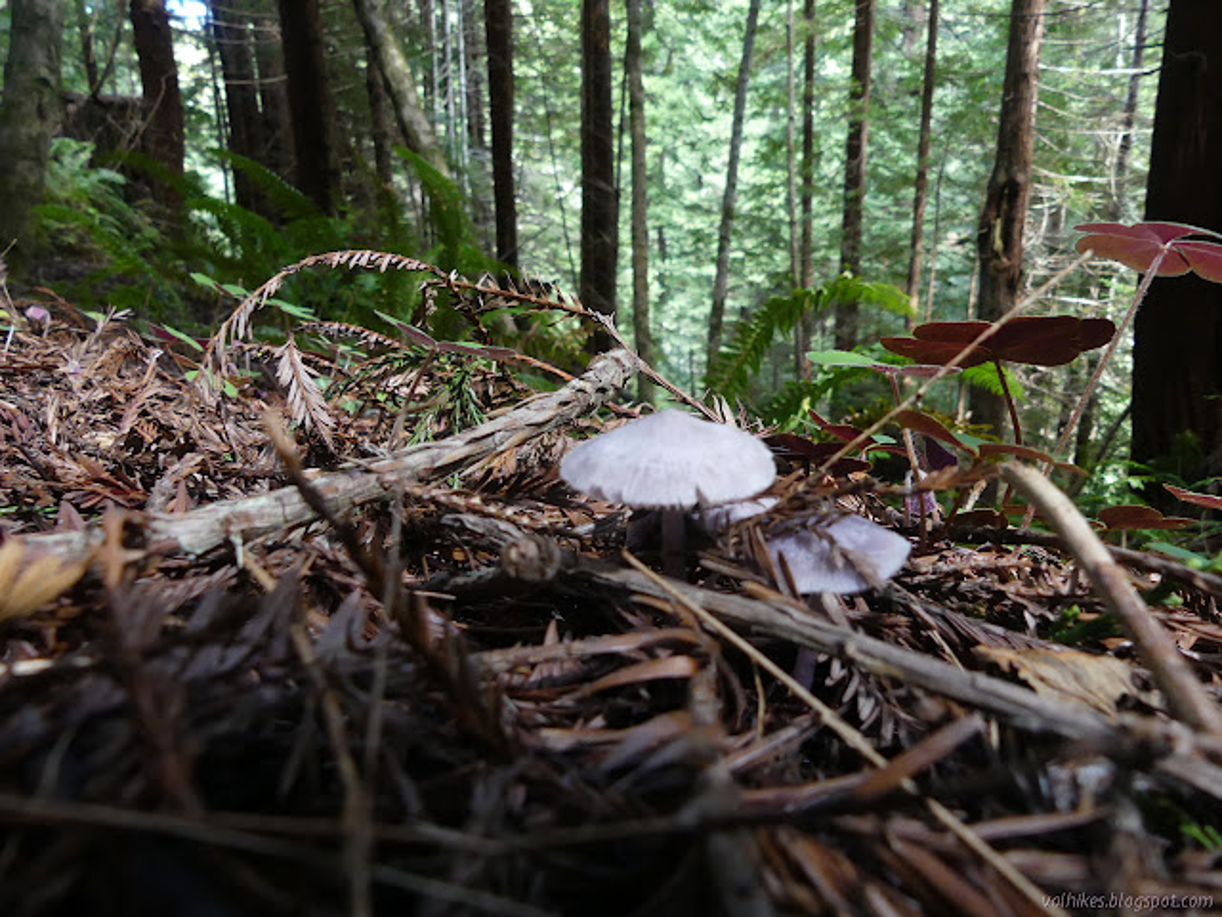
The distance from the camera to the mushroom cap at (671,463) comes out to 4 inches.
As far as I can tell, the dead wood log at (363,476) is 4 inches from the camera.
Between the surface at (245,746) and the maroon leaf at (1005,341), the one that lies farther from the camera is the maroon leaf at (1005,341).
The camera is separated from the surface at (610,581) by 4 inches.
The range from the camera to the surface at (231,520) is 4 inches.
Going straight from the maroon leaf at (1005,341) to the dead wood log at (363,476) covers 5 inches.
